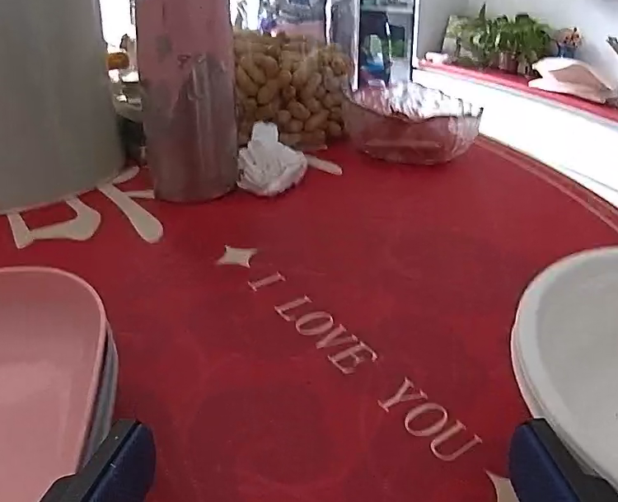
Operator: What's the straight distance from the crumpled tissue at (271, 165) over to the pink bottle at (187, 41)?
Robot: 10.7 cm
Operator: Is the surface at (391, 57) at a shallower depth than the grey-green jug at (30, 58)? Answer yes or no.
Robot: no
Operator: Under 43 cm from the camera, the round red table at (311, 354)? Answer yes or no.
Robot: yes
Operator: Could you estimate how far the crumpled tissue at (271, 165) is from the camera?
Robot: 35.6 cm
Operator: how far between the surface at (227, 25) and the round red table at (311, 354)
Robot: 22.6 cm
